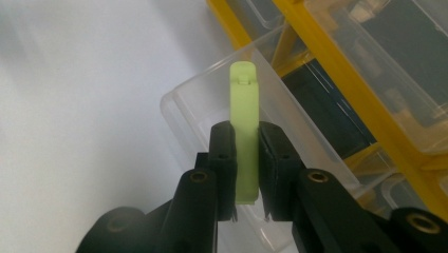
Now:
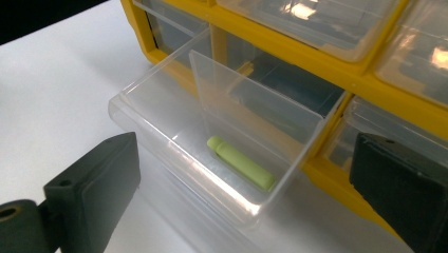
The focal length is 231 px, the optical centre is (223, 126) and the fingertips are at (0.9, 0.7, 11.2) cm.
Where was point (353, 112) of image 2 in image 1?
[393, 190]
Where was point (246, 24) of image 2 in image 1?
[324, 46]
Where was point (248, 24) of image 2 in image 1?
[326, 47]
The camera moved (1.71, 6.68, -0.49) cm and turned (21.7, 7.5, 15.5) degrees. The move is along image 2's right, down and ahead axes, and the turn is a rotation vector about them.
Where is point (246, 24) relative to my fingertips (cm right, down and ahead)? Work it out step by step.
Match in image 1: (324, 46)
Lens distortion: small
Without the rotation = (324, 46) rotated by (-21.7, -7.5, -15.5) degrees = (273, 120)
Shift in y = 120 - 24 = 96 px
Pixels from centre = 120 - 126 = -6 px
Depth = (focal length * move down - pixels from centre * move ahead) / shift = (231 * 6.68 - (-6) * (-0.49)) / 96 = (1543.08 - 2.94) / 96 = 1540.14 / 96 = 16.0 cm
Right of the camera = (x - centre x) * depth / focal length = (246 - 223) * 16.0 / 231 = 1.6 cm
Down from the camera = (y - centre y) * depth / focal length = (24 - 126) * 16.0 / 231 = -7.1 cm
From the fingertips = (right, down, depth) - fingertips = (1.6, -7.1, 16.0) - (0.9, 0.7, 11.2) = (0.7, -7.8, 4.8) cm
Between the fingers? no
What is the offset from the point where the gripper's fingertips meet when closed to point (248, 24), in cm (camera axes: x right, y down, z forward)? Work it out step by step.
Match in image 1: (326, 47)
Lens distortion: small
Without the rotation = (326, 47) rotated by (-21.7, -7.5, -15.5) degrees = (275, 120)
Shift in y = 120 - 24 = 96 px
Pixels from centre = 120 - 126 = -6 px
Depth = (focal length * move down - pixels from centre * move ahead) / shift = (231 * 6.68 - (-6) * (-0.49)) / 96 = (1543.08 - 2.94) / 96 = 1540.14 / 96 = 16.0 cm
Right of the camera = (x - centre x) * depth / focal length = (248 - 223) * 16.0 / 231 = 1.7 cm
Down from the camera = (y - centre y) * depth / focal length = (24 - 126) * 16.0 / 231 = -7.1 cm
From the fingertips = (right, down, depth) - fingertips = (1.7, -7.1, 16.0) - (0.9, 0.7, 11.2) = (0.8, -7.8, 4.8) cm
Between the fingers? no
